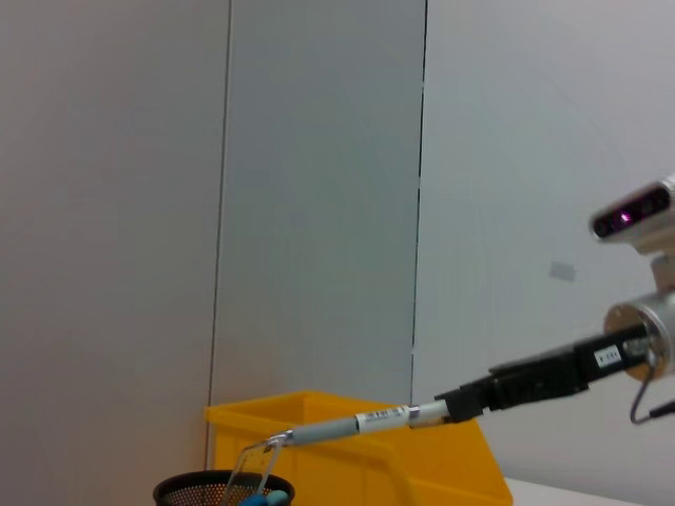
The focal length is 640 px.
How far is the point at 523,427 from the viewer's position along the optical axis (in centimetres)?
83.7

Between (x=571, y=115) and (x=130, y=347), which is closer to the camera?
(x=130, y=347)

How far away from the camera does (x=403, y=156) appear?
0.88 metres

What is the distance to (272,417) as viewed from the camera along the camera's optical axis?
23.66 inches

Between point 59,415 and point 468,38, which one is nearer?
point 59,415

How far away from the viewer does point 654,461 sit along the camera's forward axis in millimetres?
761

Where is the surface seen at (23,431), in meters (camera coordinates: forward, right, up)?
(0.432, -0.204, -0.118)

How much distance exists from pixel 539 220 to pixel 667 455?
316 millimetres

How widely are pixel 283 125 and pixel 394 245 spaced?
0.901ft

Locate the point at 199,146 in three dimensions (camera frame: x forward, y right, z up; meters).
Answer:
(0.561, -0.114, 0.096)

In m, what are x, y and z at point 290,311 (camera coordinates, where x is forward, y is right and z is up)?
(0.673, -0.042, -0.059)

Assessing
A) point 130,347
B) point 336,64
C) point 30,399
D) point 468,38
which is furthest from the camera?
point 468,38

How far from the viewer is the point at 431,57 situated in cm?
92.5

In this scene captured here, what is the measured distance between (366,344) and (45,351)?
1.429 feet

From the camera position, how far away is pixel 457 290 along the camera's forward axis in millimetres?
889

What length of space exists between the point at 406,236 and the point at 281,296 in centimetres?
29.0

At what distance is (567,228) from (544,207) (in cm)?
4.0

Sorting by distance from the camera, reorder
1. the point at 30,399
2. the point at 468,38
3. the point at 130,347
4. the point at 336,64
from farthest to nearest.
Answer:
the point at 468,38, the point at 336,64, the point at 130,347, the point at 30,399

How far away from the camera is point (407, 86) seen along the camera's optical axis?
890 mm

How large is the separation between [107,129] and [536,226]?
1.859ft

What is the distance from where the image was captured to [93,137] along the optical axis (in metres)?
0.47

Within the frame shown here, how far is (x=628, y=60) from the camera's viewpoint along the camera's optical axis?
799mm

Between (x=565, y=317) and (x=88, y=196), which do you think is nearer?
(x=88, y=196)
